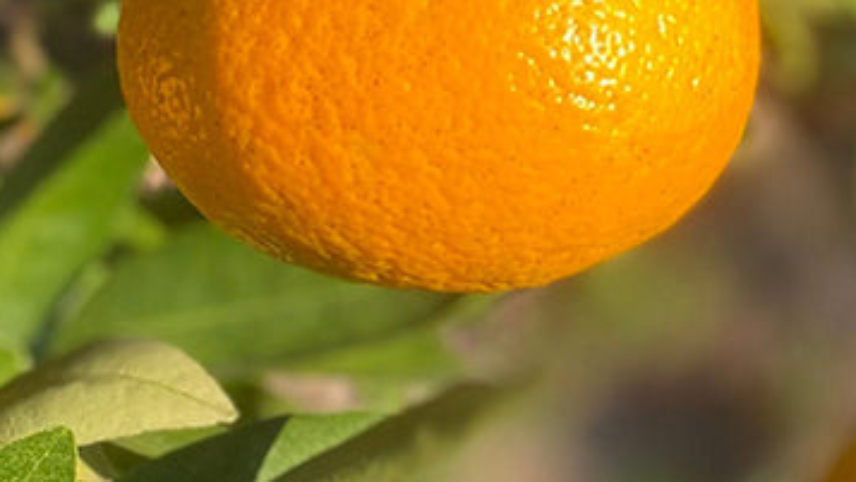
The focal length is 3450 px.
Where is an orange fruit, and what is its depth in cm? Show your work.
Pixel: (447, 37)
Endpoints: (121, 61), (754, 17)
Apparent span = √((754 − 121)² + (61 − 17)²) = 635 px
Real span ≈ 7.5 cm
Distance from the camera = focal length × real span / apparent span = 3450 × 7.5 / 635 = 40.7 cm
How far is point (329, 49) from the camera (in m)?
0.40
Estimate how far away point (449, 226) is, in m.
0.41
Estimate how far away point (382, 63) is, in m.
0.40
